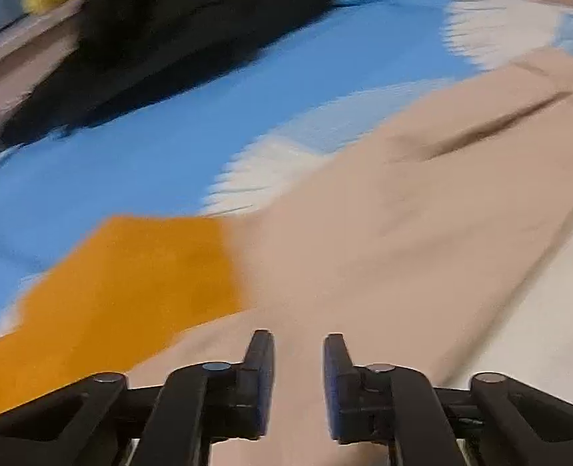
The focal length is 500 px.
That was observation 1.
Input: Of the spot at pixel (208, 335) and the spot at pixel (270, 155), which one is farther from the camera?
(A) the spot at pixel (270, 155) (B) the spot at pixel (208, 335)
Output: (A)
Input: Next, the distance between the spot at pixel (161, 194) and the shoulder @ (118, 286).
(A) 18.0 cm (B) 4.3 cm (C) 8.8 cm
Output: (A)
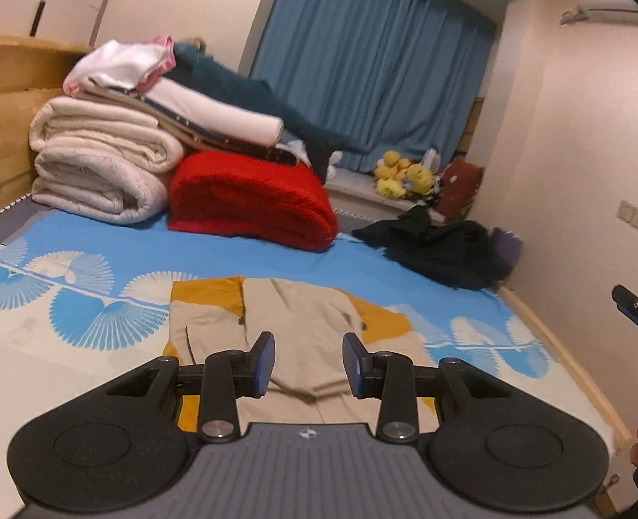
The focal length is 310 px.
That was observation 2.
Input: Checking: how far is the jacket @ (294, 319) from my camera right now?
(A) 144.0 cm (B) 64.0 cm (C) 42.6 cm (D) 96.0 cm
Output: (B)
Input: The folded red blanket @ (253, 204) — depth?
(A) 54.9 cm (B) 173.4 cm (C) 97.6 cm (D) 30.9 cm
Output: (C)
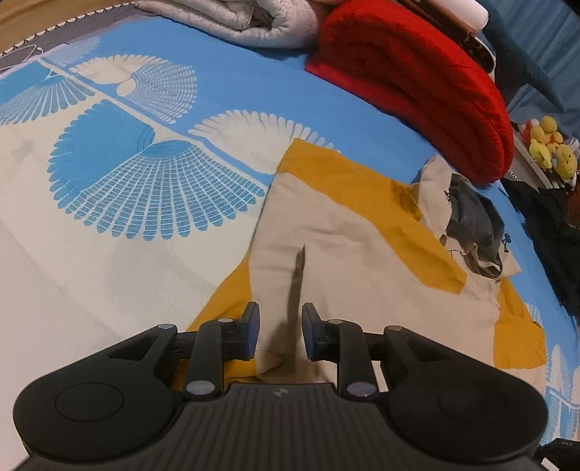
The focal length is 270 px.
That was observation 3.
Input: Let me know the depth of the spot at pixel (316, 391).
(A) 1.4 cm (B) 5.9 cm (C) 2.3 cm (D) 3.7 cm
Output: (B)
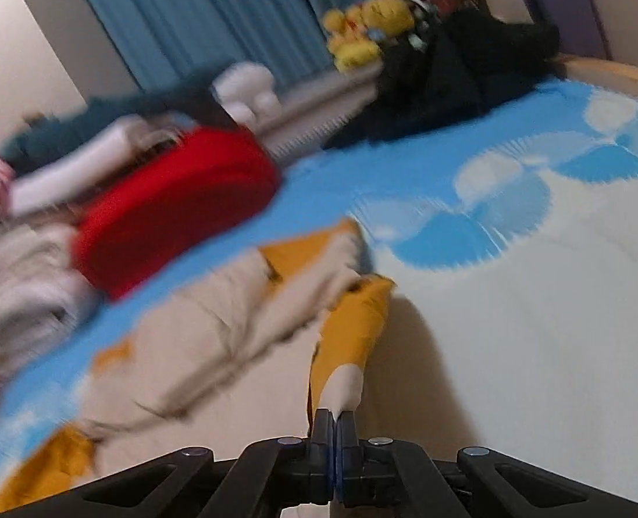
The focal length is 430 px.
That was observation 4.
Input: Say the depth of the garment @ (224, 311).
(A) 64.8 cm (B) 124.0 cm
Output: (A)
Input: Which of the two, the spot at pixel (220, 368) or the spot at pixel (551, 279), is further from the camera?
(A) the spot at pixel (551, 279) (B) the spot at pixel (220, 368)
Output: (B)
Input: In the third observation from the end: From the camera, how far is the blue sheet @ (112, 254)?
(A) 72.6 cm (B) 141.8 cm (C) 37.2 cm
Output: (A)
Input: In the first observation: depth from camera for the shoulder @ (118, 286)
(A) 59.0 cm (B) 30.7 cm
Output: (B)
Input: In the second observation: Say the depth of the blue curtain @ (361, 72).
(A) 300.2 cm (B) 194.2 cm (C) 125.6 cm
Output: (B)
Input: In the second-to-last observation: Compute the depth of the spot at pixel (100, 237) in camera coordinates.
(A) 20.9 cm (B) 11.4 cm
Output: (A)
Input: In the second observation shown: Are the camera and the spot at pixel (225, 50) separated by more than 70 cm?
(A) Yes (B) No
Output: (A)
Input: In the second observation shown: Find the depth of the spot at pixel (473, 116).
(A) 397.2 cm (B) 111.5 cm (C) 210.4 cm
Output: (C)
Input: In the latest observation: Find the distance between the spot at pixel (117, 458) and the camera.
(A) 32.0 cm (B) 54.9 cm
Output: (B)
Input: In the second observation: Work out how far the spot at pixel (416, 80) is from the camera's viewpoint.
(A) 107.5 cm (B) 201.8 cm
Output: (B)
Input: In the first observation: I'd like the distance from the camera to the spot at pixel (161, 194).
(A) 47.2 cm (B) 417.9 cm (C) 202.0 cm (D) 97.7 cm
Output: (A)
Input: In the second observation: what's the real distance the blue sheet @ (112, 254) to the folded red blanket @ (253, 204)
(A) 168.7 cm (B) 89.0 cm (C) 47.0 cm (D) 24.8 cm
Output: (C)
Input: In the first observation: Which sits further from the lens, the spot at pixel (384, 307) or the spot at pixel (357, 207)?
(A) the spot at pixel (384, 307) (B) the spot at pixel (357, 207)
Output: (B)
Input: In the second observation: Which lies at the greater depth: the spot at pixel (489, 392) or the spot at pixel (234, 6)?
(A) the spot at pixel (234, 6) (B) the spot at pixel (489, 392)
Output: (A)
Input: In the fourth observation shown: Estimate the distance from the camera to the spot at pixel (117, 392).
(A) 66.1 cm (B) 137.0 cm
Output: (A)
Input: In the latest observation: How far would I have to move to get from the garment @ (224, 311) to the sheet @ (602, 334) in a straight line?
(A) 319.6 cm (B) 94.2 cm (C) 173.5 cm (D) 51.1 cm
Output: (D)
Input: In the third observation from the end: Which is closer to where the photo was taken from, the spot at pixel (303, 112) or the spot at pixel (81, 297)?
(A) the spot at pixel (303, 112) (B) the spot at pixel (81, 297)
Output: (B)
